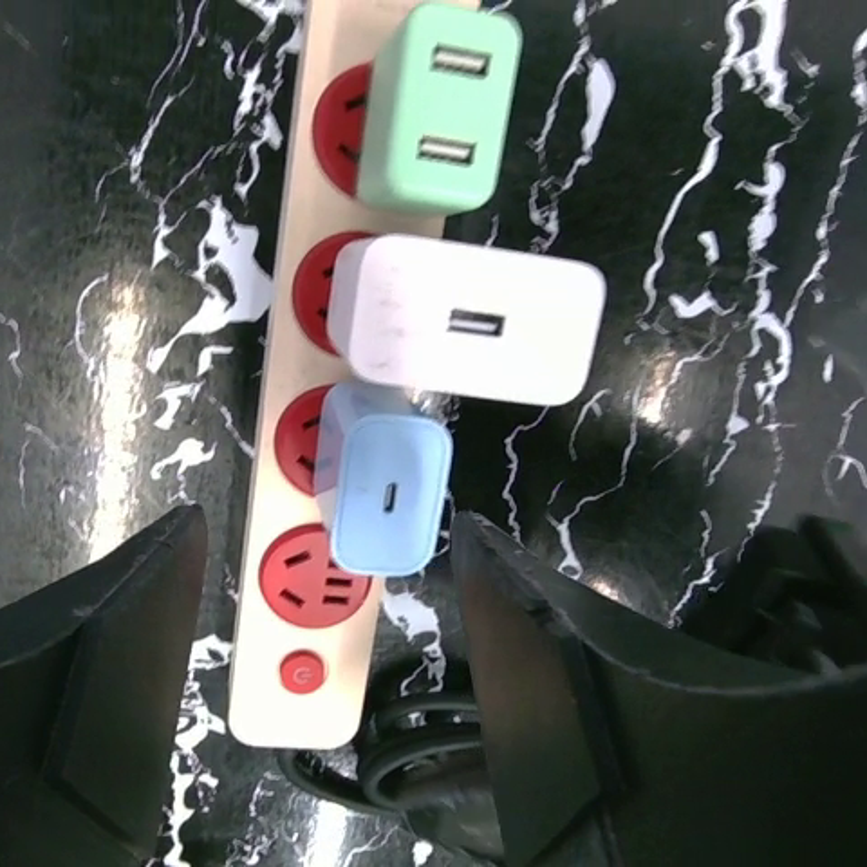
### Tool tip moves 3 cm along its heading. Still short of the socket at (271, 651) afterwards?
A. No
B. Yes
A. No

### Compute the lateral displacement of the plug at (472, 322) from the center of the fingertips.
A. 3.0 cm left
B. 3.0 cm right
B. 3.0 cm right

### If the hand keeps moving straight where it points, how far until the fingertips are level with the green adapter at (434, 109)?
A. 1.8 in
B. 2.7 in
B. 2.7 in

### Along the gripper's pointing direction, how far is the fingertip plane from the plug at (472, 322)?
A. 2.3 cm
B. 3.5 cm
B. 3.5 cm

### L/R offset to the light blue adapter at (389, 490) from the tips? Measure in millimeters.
14 mm right

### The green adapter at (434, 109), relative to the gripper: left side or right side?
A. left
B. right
B. right

